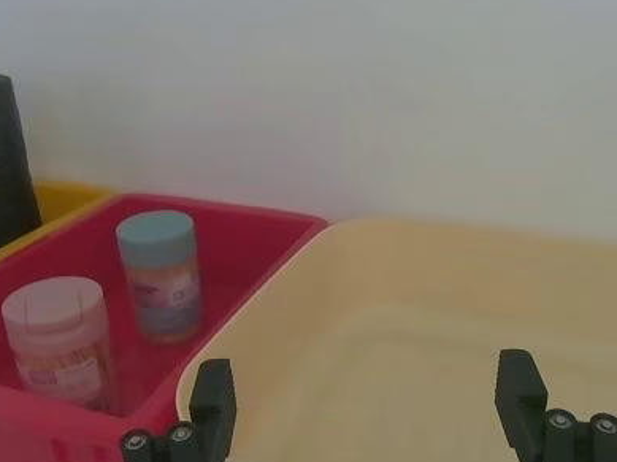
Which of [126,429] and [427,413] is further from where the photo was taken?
[427,413]

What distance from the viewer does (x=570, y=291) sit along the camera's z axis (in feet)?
1.30

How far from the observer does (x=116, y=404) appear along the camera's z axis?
363 millimetres

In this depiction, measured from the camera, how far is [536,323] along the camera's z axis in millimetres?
410

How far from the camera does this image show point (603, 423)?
0.14m

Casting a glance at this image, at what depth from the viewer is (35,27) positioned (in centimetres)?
49.1

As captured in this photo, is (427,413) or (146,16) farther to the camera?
(146,16)

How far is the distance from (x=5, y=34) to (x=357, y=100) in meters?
0.29

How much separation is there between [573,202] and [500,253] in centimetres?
5.6

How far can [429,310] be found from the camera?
436mm

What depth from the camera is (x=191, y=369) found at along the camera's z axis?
0.28 m

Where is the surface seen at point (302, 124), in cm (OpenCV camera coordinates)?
(-0.4, -7.4, 44.3)

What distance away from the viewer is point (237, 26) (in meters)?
0.43

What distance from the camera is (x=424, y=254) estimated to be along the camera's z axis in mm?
427

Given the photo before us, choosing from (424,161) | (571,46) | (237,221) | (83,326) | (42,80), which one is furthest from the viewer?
(42,80)

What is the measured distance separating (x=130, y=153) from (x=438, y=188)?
0.25 metres

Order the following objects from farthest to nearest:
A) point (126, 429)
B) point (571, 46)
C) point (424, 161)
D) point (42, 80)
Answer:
point (42, 80), point (424, 161), point (571, 46), point (126, 429)

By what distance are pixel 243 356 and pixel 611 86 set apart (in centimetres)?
26.3

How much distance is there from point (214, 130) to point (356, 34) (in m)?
0.13

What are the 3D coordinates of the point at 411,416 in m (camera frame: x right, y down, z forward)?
(0.061, 0.111, 0.365)

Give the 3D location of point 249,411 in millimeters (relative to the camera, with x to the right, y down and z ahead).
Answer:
(-32, 100, 343)

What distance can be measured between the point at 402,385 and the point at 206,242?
18.9cm
